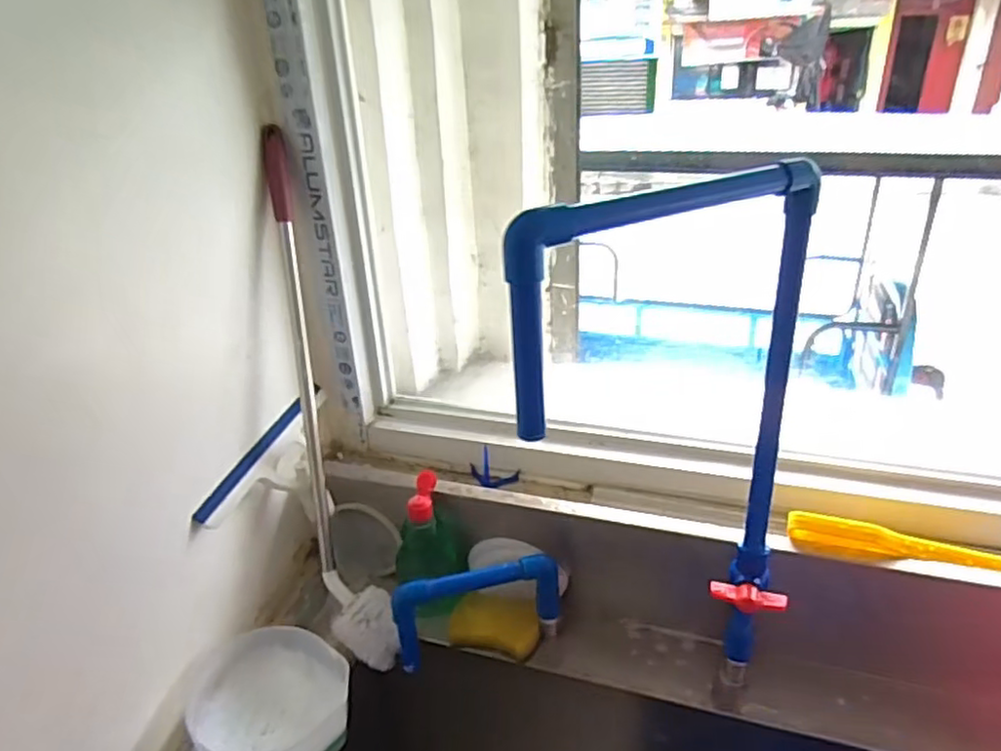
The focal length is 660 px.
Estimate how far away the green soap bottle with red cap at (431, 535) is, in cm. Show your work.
Edge pixels: (431, 470), (424, 617)
Physical size ≈ 17.7 cm
Size in pixels = √((431 − 424)² + (617 − 470)²) = 147 px
Depth = focal length × physical size ÷ size in pixels = 660 × 17.7 ÷ 147 = 79.5 cm
